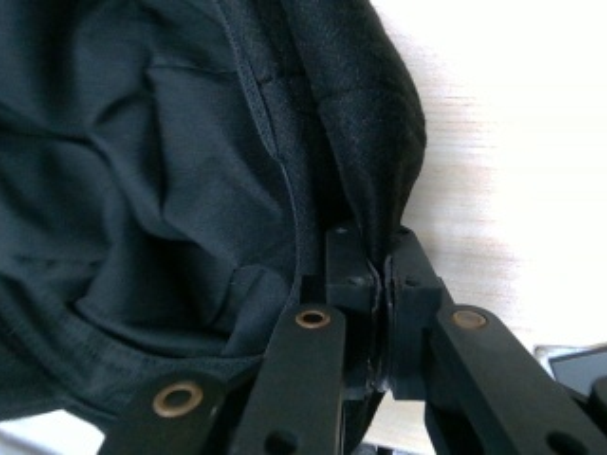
In camera coordinates, the spot at x=386, y=232 has a depth of 9.5 centimetres.
Depth comparison of the spot at x=488, y=54 and the spot at x=406, y=334: the farther is the spot at x=488, y=54.
The range from the camera to the spot at x=511, y=78 is 13.4 centimetres.
